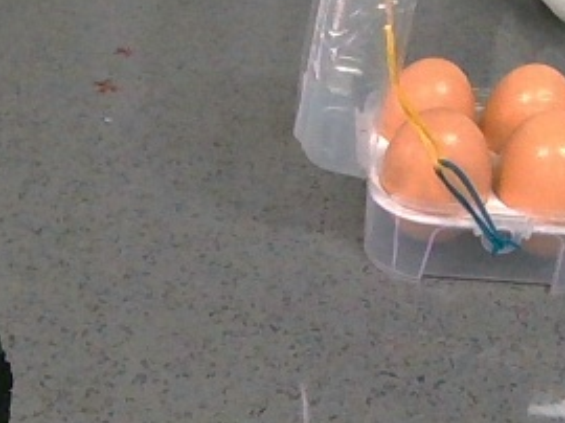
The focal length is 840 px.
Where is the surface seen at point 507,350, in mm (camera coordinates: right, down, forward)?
(81, 50, 304)

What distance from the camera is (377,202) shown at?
1.065 feet

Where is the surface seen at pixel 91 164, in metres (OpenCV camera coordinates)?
(-0.091, -0.022, 0.396)

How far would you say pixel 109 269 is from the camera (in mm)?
330

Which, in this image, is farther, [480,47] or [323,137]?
[480,47]

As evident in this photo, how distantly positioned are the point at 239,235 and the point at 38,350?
9.9 centimetres

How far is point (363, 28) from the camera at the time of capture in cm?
28.6

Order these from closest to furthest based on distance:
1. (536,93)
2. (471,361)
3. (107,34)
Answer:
1. (471,361)
2. (536,93)
3. (107,34)

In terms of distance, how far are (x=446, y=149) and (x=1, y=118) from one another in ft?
0.779

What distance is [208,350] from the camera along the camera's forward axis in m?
0.296

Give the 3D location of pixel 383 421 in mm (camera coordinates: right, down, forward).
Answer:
(33, 68, 274)

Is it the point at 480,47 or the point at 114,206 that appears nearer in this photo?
the point at 114,206

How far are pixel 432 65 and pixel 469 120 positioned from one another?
41 mm

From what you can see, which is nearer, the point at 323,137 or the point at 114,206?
the point at 323,137

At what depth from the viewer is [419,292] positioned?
0.329m

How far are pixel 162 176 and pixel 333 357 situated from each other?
13.5 centimetres

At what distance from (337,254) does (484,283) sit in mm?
60

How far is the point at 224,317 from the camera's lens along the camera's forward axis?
0.310 m

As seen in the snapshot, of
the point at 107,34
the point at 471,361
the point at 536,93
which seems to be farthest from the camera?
the point at 107,34

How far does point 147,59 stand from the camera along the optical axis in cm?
49.7

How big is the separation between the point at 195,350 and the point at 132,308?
0.106ft

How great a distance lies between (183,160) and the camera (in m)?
0.402

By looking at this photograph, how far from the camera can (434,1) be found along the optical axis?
611mm
